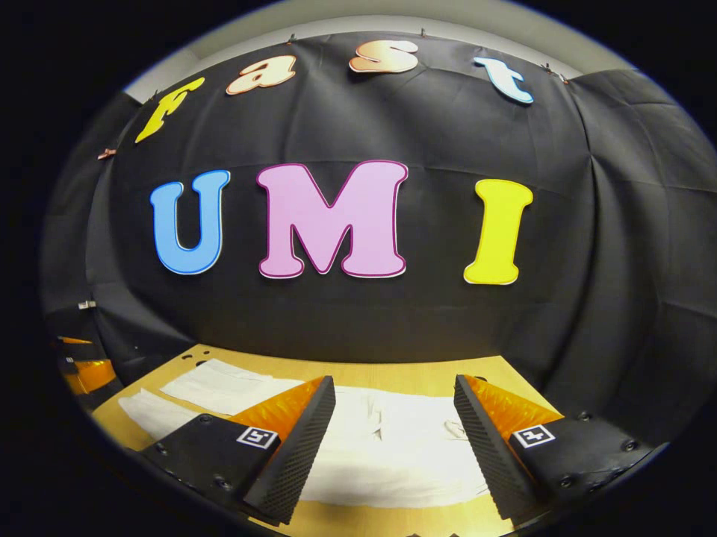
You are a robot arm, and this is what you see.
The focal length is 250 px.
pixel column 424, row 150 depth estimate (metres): 0.469
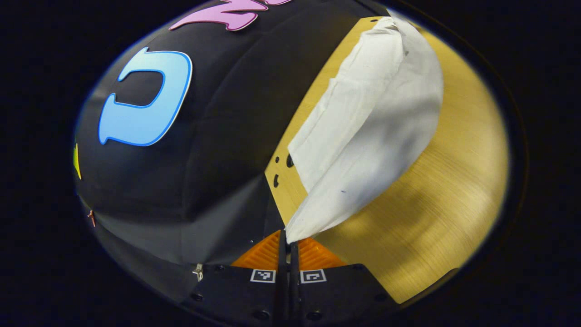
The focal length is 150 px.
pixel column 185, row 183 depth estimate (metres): 0.382
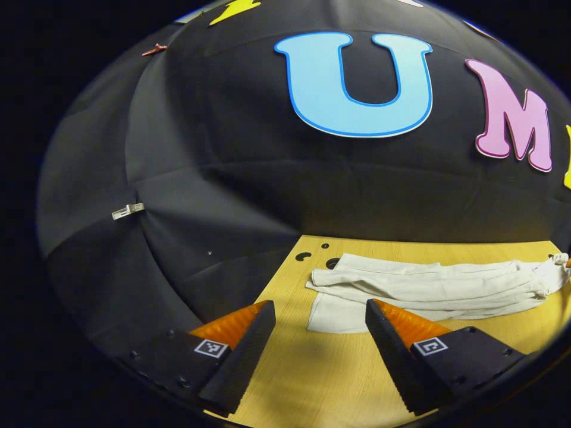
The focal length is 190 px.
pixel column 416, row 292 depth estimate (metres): 0.304
